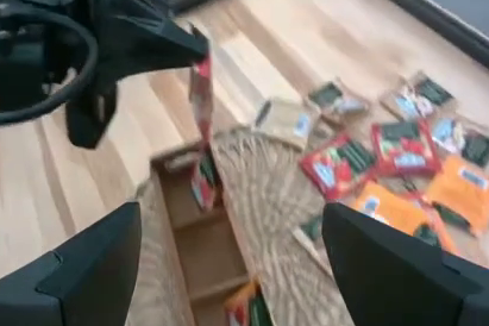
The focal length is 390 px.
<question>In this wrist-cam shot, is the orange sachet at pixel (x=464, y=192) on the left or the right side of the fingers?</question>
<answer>right</answer>
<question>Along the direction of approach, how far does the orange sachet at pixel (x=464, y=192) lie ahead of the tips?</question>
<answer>0.283 metres</answer>
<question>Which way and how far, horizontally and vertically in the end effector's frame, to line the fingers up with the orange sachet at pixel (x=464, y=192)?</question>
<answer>0.286 metres to the right; 0.138 metres down</answer>
